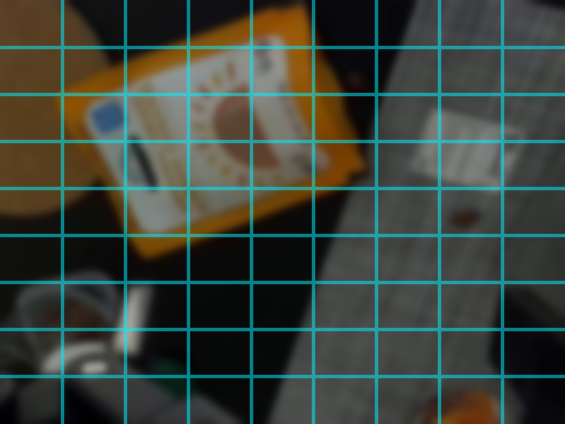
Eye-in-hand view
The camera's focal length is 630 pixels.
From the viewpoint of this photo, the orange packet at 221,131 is forty-two centimetres away.
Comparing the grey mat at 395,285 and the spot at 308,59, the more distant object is the grey mat at 395,285.
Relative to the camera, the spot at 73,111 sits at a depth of forty-four centimetres.
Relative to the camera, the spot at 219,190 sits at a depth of forty-five centimetres.
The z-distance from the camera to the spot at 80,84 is forty-four centimetres.
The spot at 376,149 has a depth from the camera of forty-five centimetres.
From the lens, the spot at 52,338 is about forty-eight centimetres away.
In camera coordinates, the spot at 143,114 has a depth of forty-five centimetres.
